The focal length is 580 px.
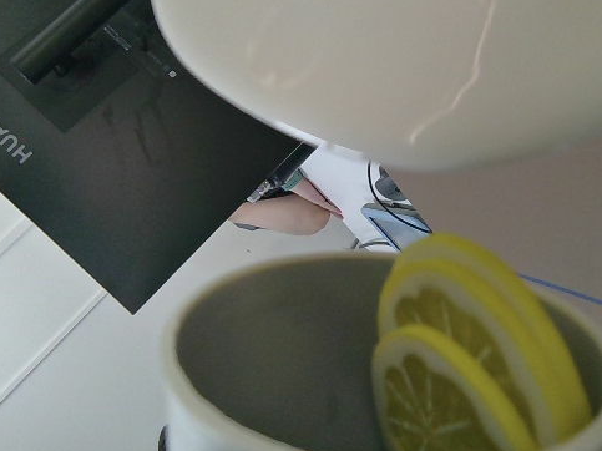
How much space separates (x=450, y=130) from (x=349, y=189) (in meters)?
1.160

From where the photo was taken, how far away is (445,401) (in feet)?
0.398

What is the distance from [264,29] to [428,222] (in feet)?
2.329

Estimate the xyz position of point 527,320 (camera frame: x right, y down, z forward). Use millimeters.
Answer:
(45, 19, 113)

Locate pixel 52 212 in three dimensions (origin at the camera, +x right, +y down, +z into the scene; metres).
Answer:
(-0.288, -0.016, 0.676)

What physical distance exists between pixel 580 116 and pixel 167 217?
604 mm

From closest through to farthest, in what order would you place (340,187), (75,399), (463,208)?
(463,208)
(340,187)
(75,399)

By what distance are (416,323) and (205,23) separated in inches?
3.20

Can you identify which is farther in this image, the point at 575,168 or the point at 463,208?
the point at 463,208

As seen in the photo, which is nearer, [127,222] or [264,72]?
[264,72]

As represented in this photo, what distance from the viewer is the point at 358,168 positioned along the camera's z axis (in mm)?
1139

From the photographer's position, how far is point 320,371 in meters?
0.147

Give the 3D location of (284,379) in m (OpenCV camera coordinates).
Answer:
(-0.004, 0.038, 0.145)

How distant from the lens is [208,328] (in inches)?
5.11

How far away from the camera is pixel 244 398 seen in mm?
140

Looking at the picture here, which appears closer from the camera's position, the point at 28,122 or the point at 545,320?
the point at 545,320

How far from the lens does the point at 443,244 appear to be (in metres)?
0.139

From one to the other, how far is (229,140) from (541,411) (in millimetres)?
662

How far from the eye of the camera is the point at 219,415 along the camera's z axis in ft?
0.319

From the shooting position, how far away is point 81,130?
0.692 meters

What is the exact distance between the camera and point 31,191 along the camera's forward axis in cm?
67.3

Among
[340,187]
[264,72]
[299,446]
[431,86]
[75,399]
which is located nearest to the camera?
[264,72]
